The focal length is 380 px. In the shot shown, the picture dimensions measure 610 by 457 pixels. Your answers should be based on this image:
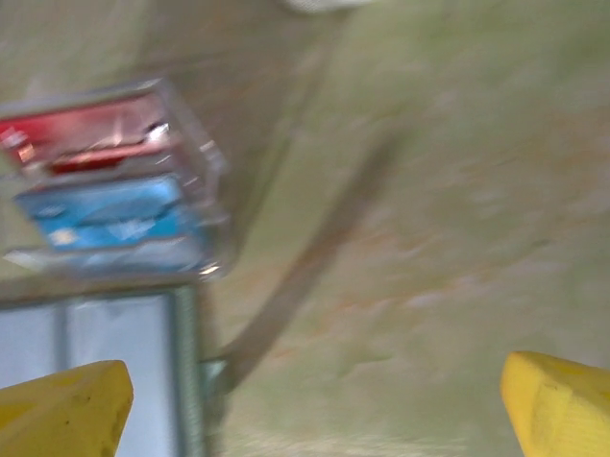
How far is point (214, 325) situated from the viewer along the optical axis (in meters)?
0.20

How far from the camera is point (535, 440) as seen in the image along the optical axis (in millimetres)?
81

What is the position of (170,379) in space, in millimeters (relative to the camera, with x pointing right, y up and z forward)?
(-72, -81, 198)

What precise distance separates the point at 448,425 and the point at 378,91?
6.66 inches

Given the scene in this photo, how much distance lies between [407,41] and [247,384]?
0.656ft

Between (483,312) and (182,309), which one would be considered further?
(182,309)

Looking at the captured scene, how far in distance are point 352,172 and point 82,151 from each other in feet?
0.44

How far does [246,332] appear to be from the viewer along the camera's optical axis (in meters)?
0.20

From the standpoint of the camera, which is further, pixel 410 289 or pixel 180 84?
pixel 180 84

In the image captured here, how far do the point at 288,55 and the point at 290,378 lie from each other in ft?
0.58

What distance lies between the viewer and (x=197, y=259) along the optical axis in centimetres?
19.9

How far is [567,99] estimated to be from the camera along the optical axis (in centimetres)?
17.6

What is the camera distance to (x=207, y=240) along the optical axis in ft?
0.65

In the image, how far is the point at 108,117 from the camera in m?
0.17

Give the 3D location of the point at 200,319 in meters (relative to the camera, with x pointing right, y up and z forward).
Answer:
(-0.058, -0.050, 0.207)

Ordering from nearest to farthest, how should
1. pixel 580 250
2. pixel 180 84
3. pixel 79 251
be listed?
pixel 580 250
pixel 79 251
pixel 180 84

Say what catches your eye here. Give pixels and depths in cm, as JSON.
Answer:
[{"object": "holder", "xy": [142, 348], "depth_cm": 20.4}, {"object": "cards", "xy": [111, 208], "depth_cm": 17.9}]

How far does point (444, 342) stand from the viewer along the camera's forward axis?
0.583 feet
